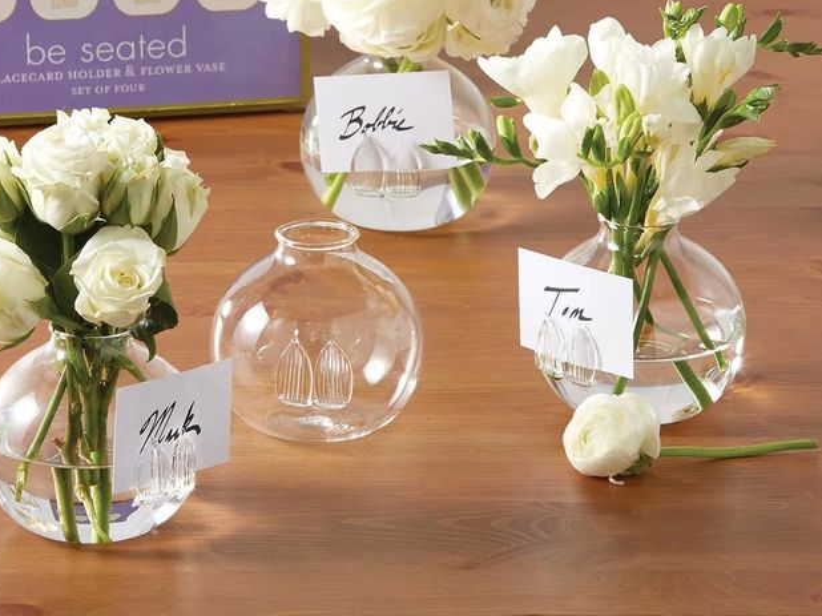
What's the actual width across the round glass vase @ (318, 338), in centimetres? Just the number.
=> 8.7
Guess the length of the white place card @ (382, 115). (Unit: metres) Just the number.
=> 0.067
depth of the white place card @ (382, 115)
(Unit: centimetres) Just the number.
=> 125.9
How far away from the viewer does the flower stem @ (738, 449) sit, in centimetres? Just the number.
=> 105.3
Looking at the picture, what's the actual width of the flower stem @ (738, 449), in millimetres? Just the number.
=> 4
